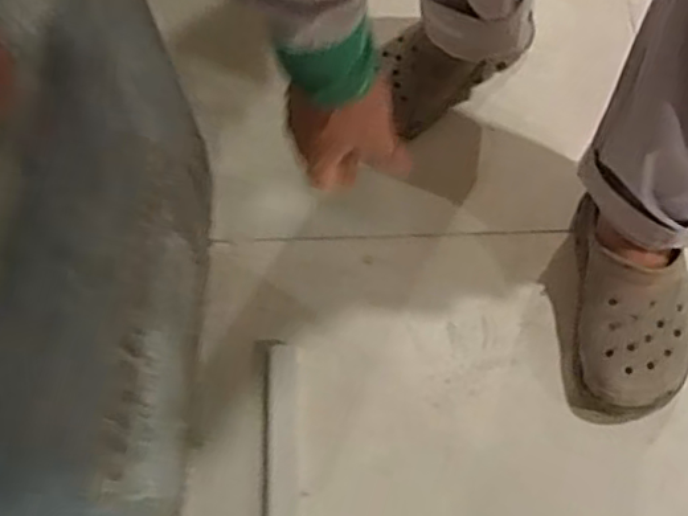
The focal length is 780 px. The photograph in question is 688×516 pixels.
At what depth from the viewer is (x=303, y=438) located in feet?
2.437

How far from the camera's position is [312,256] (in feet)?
2.686

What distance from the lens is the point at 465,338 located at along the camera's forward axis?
0.777 meters

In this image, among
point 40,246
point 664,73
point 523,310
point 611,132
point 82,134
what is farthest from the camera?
point 523,310

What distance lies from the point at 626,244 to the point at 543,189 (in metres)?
0.137

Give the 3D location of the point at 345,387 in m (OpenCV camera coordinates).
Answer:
(0.002, 0.127, 0.765)

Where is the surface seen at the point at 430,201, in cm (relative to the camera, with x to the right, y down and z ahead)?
(9.5, -6.1, 85.0)

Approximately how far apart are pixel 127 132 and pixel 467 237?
0.433 metres

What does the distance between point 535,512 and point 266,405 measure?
27.0 centimetres

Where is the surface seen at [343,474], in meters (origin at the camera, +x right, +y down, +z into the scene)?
(0.000, 0.203, 0.732)

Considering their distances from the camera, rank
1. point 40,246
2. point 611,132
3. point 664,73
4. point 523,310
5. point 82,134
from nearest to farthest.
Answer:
point 40,246
point 82,134
point 664,73
point 611,132
point 523,310

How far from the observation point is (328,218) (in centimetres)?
84.0

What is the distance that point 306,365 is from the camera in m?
0.770

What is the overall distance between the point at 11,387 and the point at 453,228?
0.566 meters

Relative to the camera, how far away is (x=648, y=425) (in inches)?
28.85

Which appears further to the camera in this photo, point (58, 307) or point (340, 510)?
point (340, 510)

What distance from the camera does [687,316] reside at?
0.736 metres

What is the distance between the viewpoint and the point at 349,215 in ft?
2.762

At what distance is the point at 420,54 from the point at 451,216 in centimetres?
18.5

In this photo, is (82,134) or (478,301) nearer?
(82,134)

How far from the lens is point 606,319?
2.366 ft

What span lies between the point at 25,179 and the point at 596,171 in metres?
0.521

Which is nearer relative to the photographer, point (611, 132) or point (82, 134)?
point (82, 134)
